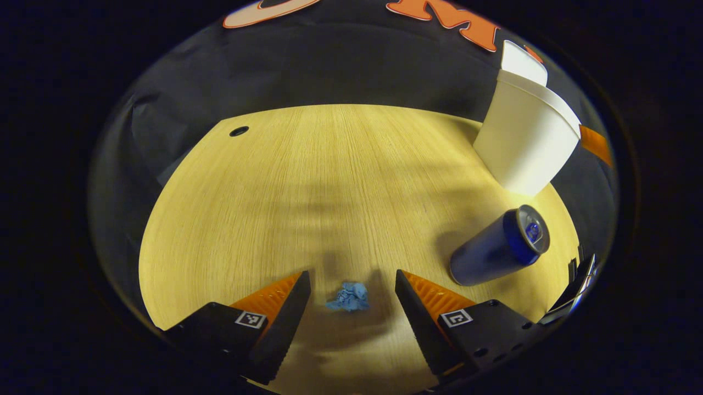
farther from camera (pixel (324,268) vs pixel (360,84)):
Pixel (360,84)
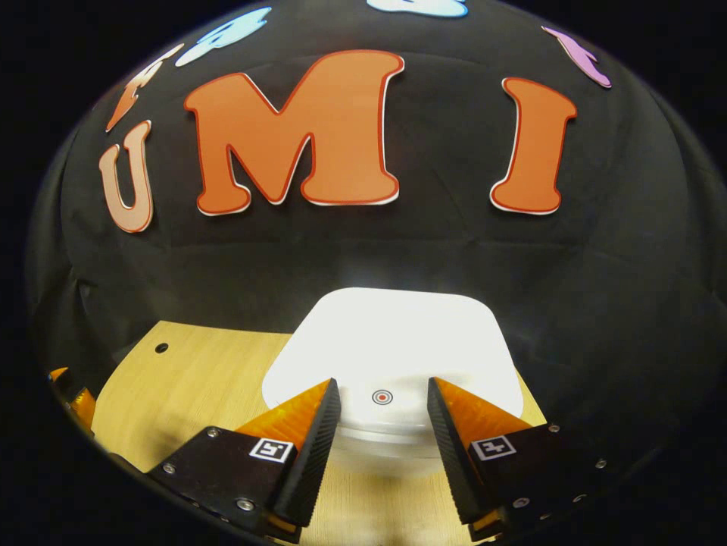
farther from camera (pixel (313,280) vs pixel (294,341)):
Pixel (313,280)
